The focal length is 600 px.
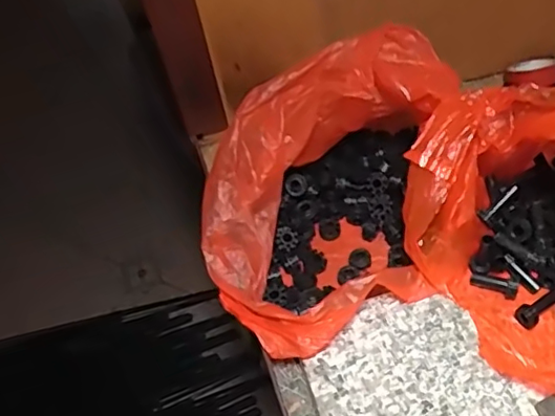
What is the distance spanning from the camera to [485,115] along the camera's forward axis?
44.8 centimetres

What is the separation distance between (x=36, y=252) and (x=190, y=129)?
1416 mm

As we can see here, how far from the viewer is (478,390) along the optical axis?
15.68 inches

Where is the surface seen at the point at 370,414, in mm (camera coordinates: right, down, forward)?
(65, 145, 398)

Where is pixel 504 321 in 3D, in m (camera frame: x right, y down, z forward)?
(0.174, 0.086, 0.430)

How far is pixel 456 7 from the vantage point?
561mm

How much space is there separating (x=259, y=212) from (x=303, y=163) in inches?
2.35

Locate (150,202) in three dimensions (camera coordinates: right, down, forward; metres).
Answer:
(-0.346, -0.001, 1.816)

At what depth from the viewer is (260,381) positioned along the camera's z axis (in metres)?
1.183

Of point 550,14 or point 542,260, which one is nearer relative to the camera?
point 542,260

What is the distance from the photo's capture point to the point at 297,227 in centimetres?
51.5

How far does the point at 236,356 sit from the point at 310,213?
76.4 cm

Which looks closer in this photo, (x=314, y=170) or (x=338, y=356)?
(x=338, y=356)

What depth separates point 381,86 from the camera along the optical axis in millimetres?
482

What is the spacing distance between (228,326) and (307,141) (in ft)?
2.758

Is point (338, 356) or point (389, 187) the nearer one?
point (338, 356)

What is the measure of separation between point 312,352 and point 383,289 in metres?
0.077

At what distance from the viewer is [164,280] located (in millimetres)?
1334

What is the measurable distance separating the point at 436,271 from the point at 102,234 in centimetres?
151.5

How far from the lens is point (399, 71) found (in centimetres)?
47.2

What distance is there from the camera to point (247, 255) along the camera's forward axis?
480 millimetres
